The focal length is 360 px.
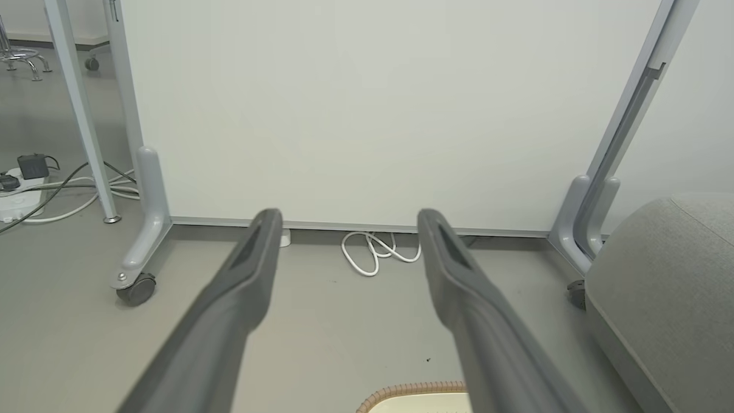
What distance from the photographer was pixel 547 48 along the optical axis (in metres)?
0.66

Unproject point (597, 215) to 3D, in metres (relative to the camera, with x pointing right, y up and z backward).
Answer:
(0.563, -0.022, -0.882)

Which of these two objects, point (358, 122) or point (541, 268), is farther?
point (541, 268)

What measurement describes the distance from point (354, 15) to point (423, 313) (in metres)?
0.58

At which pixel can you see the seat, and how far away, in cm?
[701,309], 45.7 cm

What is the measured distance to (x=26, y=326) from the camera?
0.60 metres

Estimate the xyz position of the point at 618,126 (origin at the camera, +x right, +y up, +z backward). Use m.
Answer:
(0.545, 0.174, -0.773)

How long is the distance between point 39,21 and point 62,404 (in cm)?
307.2

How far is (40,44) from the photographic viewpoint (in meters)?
2.44

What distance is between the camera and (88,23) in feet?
7.73

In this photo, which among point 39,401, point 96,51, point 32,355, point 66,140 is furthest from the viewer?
point 96,51

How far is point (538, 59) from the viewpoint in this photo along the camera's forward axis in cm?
67.3

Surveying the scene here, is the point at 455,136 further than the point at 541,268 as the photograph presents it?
No

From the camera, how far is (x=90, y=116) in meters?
0.78

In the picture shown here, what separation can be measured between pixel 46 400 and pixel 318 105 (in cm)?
63.6

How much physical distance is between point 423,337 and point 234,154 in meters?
0.52

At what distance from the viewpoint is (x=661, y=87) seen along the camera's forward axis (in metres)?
0.72

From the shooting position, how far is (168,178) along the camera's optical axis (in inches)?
29.12
